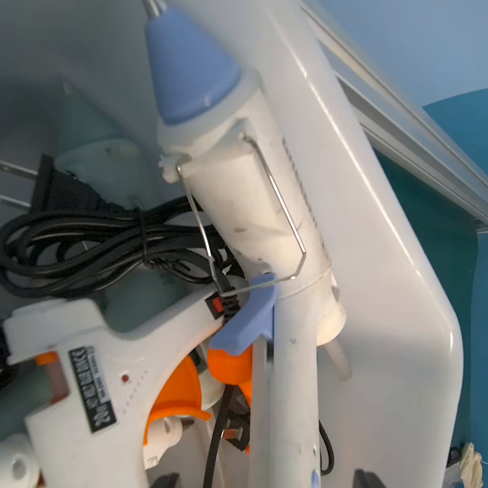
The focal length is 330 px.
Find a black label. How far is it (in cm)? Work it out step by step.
Pixel: (89, 375)
Edge pixels: (81, 347), (104, 427)
Span in pixels = √((104 − 81)² + (427 − 347)²) = 83 px
Physical span ≈ 3.0 cm
Depth = focal length × physical span / span in pixels = 330 × 3.0 / 83 = 11.9 cm
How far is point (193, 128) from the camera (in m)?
0.110
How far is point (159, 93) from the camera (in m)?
0.110
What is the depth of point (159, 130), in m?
0.115
